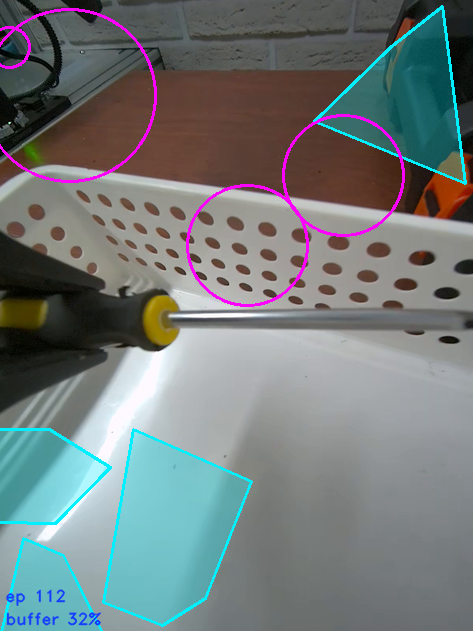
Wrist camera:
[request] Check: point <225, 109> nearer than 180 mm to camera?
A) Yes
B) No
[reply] B
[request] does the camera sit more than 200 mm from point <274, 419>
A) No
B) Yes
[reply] A
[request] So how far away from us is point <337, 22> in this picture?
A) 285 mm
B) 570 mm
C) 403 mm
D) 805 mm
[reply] C
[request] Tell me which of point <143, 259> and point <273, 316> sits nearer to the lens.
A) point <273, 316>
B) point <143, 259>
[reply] A
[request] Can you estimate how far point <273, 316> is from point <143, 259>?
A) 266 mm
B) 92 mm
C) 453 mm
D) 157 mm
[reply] D
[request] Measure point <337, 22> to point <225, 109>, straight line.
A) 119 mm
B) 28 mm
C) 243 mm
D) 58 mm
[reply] C
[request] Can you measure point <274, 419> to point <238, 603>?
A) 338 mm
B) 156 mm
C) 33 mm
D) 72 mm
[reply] D
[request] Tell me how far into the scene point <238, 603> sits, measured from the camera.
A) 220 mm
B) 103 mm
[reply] B
